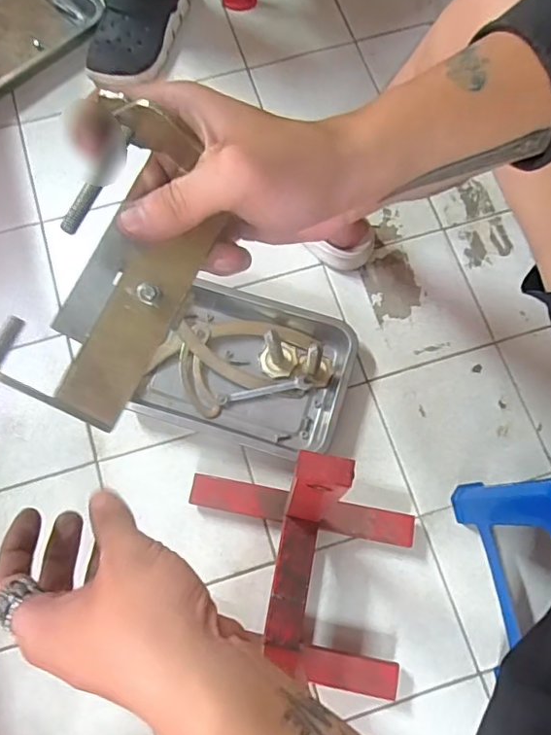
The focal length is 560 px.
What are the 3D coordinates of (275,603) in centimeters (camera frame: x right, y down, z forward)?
(0.0, 26.3, 61.1)

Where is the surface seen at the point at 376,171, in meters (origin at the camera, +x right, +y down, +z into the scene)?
(0.048, -0.093, 0.272)

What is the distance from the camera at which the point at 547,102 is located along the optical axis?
28.0 centimetres

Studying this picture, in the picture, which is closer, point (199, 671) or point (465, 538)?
point (199, 671)

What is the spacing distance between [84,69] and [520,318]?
87.0cm

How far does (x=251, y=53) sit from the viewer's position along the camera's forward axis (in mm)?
1083

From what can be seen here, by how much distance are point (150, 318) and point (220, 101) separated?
10.3cm

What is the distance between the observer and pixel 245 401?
0.808 m

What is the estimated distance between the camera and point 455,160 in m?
0.286

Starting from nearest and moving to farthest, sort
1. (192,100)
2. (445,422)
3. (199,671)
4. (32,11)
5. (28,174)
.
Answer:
(199,671)
(192,100)
(445,422)
(28,174)
(32,11)

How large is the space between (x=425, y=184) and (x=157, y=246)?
13.9 centimetres

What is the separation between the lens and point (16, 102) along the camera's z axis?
1035 mm

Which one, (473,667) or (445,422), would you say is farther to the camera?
(445,422)

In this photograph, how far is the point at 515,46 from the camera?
27.6 centimetres

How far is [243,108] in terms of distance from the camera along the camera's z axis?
0.257 metres

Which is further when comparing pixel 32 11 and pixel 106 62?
pixel 32 11

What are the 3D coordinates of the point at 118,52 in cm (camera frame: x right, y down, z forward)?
(-28.3, -56.2, 102.2)

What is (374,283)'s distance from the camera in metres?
0.880

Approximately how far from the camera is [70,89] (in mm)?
1031

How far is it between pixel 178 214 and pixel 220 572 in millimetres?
600

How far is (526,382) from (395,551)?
31.9 cm

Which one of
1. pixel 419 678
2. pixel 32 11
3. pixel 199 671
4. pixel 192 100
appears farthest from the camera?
pixel 32 11

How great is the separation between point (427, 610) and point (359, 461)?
21.2 cm
